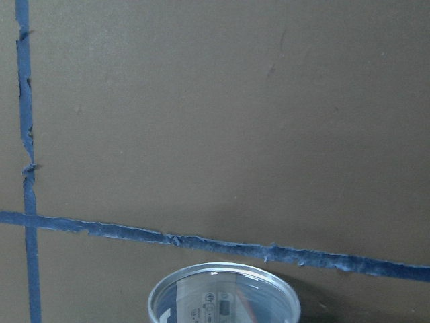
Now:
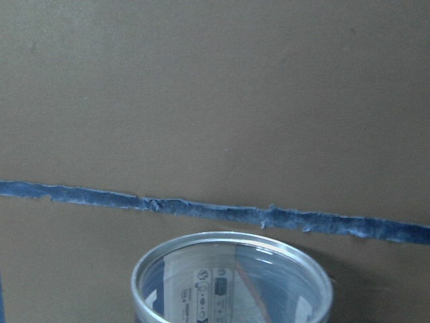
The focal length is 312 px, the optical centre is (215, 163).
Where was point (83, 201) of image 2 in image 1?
[116, 236]
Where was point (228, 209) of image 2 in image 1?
[237, 245]
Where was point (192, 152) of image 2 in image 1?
[208, 198]
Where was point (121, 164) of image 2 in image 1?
[149, 206]
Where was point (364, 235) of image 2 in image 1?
[348, 269]
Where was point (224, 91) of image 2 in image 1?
[235, 151]
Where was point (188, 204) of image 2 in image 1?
[204, 240]
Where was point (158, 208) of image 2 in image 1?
[179, 243]
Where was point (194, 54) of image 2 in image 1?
[211, 122]
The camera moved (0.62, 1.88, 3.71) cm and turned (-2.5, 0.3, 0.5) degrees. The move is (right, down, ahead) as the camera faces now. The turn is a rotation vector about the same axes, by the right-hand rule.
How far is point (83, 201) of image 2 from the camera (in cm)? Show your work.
Match in image 1: (116, 236)
Lens distortion: small
Corrected for the turn = (116, 236) rotated by (2.5, -0.3, -0.5) degrees = (116, 223)
Disparity in x = 116 - 83 = 33 px
Pixels from centre = 116 - 215 = -99 px
Depth = (focal length * move right - pixels from centre * move ahead) / disparity = (312 * 0.62 - (-99) * 3.71) / 33 = (193.44 - (-367.29)) / 33 = 560.73 / 33 = 17.0 cm
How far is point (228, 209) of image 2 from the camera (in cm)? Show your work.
Match in image 1: (237, 245)
Lens distortion: small
Corrected for the turn = (237, 245) rotated by (2.5, -0.3, -0.5) degrees = (236, 230)
Disparity in y = 230 - 209 = 21 px
Pixels from centre = 230 - 163 = 67 px
Depth = (focal length * move down - pixels from centre * move ahead) / disparity = (312 * 1.88 - 67 * 3.71) / 21 = (586.56 - 248.57) / 21 = 337.99 / 21 = 16.1 cm
